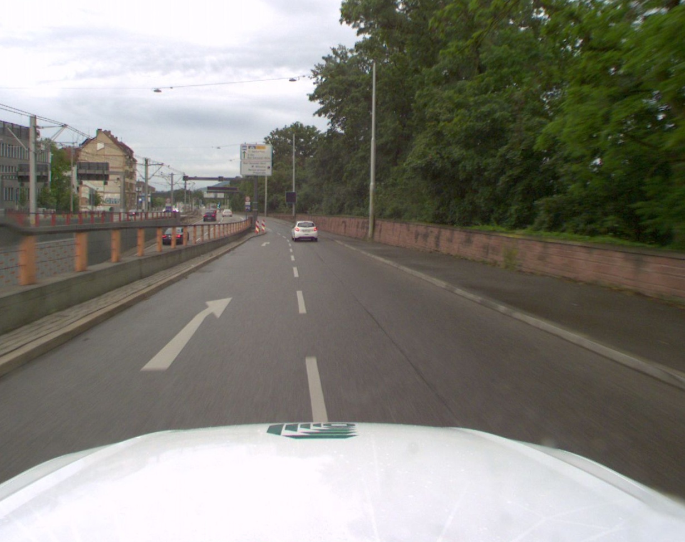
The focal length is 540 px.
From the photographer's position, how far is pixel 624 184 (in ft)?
51.7

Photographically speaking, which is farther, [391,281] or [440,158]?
[440,158]

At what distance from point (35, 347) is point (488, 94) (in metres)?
18.0

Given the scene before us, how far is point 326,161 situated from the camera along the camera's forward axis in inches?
2586

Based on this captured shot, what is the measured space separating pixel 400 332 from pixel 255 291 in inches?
195

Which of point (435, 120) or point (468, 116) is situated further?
point (435, 120)

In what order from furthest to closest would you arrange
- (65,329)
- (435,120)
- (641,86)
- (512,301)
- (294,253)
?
1. (294,253)
2. (435,120)
3. (641,86)
4. (512,301)
5. (65,329)

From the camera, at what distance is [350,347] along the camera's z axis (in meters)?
6.57

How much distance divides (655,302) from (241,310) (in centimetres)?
697

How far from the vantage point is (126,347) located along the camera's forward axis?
6.40 metres

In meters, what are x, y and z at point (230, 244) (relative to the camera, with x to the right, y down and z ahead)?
(-6.52, -1.52, 30.70)

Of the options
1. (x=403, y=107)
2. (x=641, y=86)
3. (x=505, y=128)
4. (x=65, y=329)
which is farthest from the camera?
(x=403, y=107)

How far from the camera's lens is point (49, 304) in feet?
25.3

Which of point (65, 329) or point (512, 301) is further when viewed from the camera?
point (512, 301)

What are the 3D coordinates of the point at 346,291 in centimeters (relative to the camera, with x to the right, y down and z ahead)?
(4, 40, 1179)

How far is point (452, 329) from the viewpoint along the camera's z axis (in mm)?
7637

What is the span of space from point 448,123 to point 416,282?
1185cm

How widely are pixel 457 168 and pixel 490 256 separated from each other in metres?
6.14

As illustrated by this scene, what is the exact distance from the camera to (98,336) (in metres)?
7.02

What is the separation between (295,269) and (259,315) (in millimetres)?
8349

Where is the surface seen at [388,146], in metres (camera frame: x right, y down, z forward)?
(3.79, -10.54, 45.81)

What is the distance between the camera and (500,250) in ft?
54.5

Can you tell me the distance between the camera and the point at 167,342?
6.72 metres
